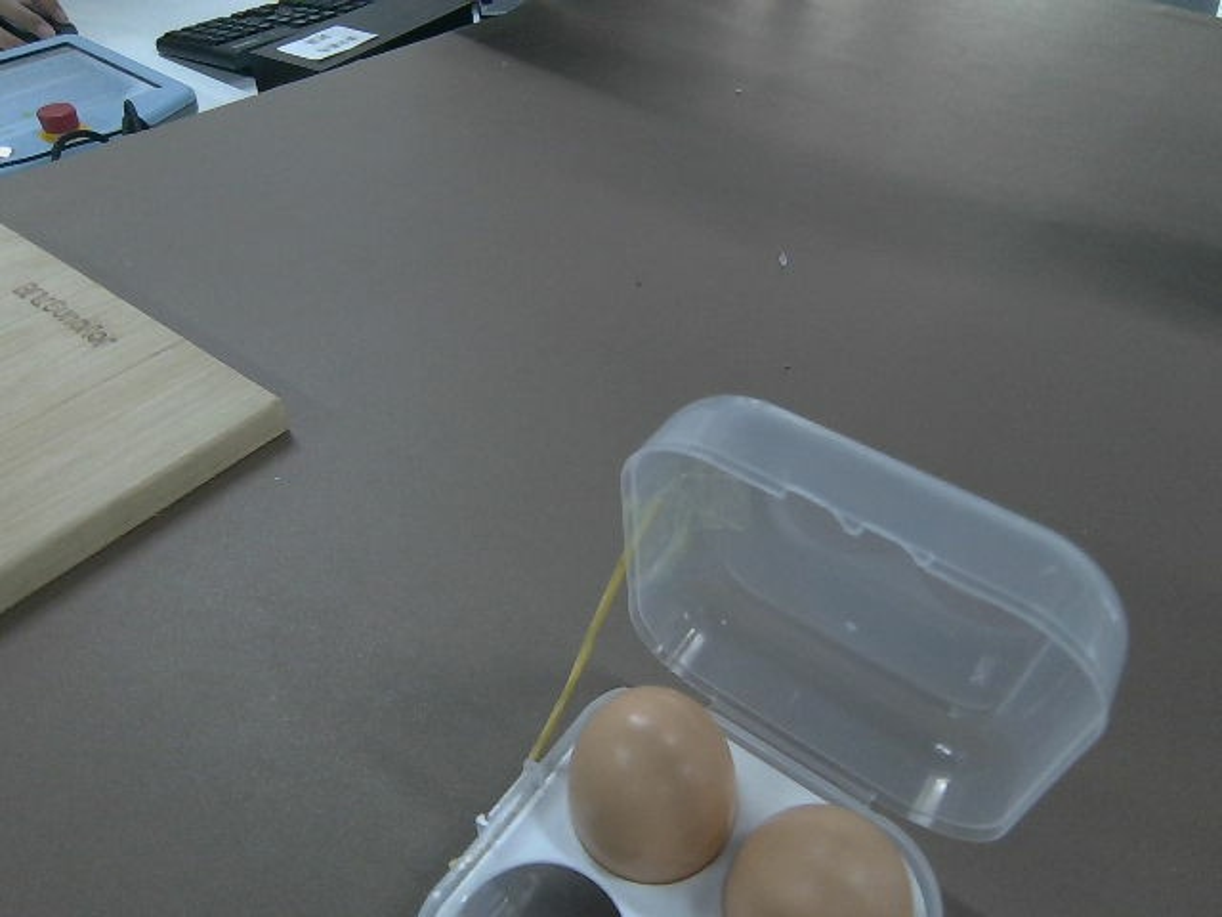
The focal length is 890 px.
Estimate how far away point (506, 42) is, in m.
0.726
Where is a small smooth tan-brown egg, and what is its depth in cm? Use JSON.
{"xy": [821, 860], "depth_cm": 19.4}
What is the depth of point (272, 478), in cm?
34.9
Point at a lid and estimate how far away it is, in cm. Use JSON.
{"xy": [909, 639], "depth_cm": 22.5}
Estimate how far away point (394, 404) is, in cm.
38.6
